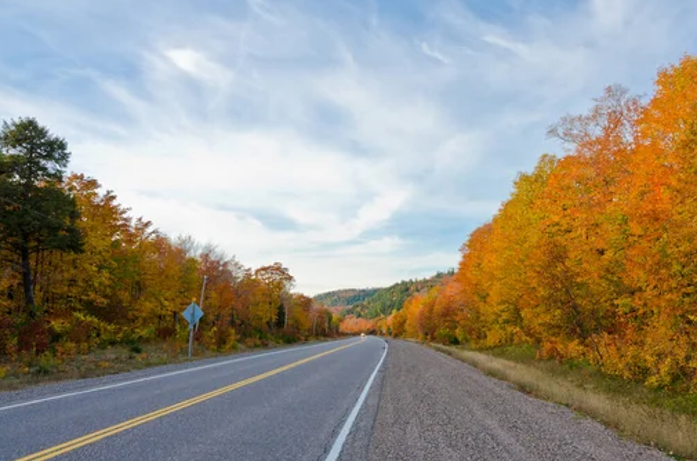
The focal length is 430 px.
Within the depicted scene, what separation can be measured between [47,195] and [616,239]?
89.8 feet

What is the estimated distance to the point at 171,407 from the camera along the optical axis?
8658 mm

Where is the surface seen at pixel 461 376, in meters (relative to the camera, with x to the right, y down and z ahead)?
(4.40, 5.64, 16.47)

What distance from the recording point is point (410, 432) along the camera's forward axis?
7205 millimetres

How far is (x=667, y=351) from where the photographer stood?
1233 centimetres

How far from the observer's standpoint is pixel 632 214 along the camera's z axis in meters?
13.4

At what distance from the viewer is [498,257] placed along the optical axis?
1079 inches

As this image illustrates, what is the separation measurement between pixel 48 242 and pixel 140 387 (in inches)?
646

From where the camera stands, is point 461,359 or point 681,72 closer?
point 681,72

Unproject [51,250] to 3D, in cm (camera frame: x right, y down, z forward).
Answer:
(-1768, 121, 2654)

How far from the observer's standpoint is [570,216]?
18.6 m

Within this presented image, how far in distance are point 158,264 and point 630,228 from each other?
3624cm

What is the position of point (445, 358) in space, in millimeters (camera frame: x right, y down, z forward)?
(6318, 8319, 27762)

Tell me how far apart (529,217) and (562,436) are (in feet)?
63.1

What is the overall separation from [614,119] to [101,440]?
67.1ft

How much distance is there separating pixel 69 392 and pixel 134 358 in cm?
1192

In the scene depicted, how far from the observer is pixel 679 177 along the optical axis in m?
11.2

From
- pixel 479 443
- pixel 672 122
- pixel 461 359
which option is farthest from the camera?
pixel 461 359

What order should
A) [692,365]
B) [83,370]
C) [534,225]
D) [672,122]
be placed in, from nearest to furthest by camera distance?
[692,365]
[672,122]
[83,370]
[534,225]

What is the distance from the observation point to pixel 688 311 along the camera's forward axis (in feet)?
37.8

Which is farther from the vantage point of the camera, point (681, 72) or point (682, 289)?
point (681, 72)

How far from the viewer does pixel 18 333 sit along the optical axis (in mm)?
18501

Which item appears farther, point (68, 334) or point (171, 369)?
point (68, 334)
